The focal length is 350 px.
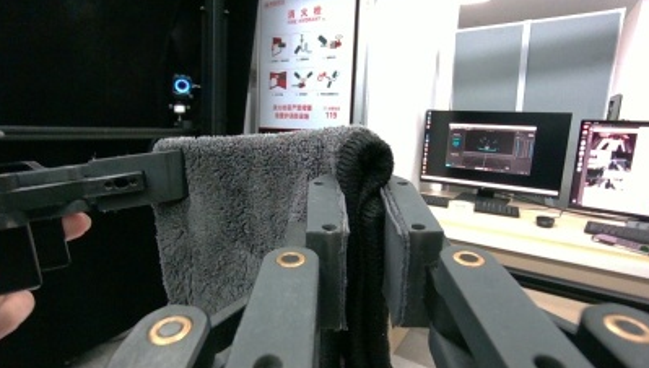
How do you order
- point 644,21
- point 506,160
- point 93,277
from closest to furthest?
point 93,277 → point 506,160 → point 644,21

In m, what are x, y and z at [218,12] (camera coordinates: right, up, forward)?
(-0.429, 0.697, 1.421)

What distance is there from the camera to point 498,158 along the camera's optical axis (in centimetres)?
157.3

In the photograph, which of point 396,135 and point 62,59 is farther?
point 396,135

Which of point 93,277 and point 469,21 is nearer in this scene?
point 93,277

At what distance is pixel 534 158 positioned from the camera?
149.0 centimetres

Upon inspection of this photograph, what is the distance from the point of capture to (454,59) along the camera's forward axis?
186.2 cm

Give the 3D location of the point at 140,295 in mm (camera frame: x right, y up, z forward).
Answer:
(-842, -510, 1612)

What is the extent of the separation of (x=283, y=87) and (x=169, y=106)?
1.650 ft

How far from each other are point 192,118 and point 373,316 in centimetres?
156.5

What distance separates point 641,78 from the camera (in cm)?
284.0

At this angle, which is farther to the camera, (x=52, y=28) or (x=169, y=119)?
(x=169, y=119)

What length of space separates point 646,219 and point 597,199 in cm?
15.4

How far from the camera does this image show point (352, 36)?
1417 millimetres

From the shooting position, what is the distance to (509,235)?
1200mm

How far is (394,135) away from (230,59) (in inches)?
30.40

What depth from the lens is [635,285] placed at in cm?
101.2

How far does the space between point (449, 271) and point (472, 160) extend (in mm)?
1715

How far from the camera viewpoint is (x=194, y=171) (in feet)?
0.571

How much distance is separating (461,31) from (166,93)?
147.1cm

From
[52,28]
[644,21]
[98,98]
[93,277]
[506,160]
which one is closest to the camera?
[52,28]

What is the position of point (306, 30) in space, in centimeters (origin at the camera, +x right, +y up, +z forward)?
(-7.8, 67.1, 153.1)

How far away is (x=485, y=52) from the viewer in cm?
175.9
